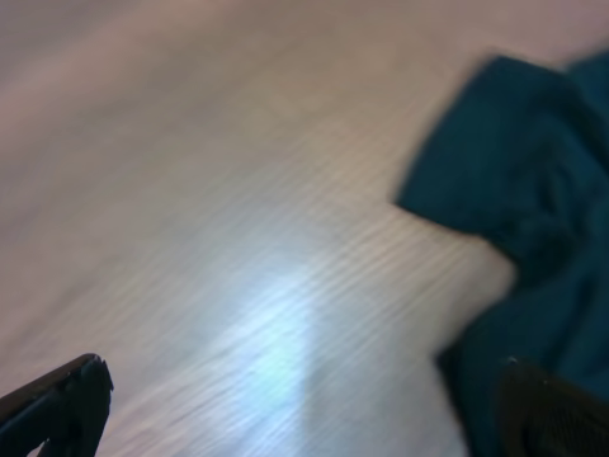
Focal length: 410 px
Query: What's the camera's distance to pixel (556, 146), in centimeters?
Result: 36.4 centimeters
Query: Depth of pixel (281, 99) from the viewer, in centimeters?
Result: 39.9 centimeters
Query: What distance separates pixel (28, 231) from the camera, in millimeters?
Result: 377 millimeters
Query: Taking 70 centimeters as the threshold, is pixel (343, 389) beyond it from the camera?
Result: No
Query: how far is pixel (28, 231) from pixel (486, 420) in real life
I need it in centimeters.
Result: 42.3 centimeters
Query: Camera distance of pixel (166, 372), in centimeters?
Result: 33.3 centimeters
